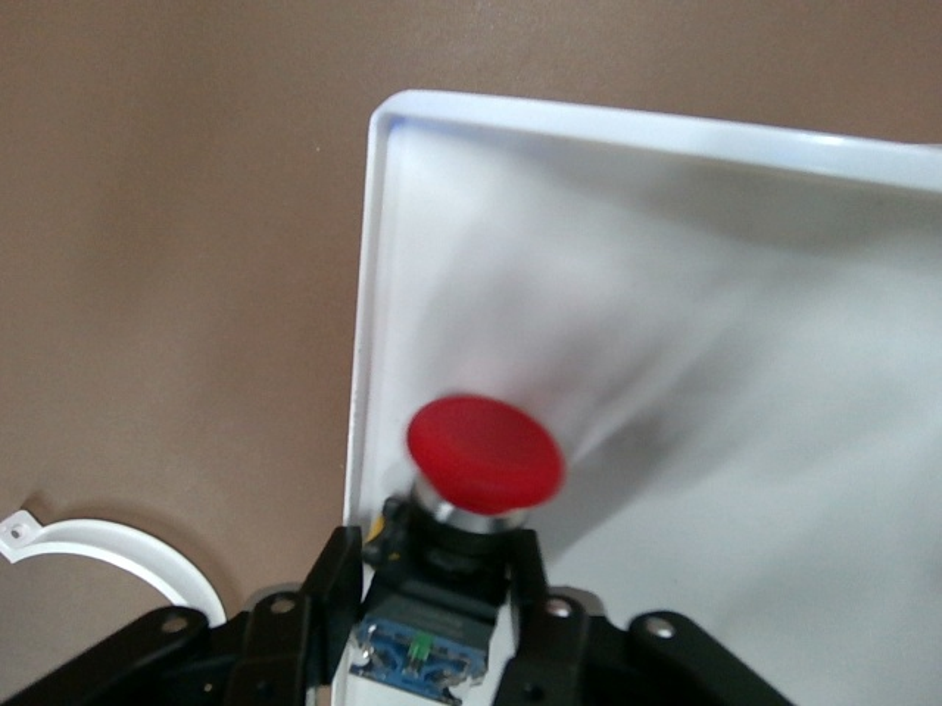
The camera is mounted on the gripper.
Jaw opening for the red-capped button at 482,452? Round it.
Approximately 4 cm.
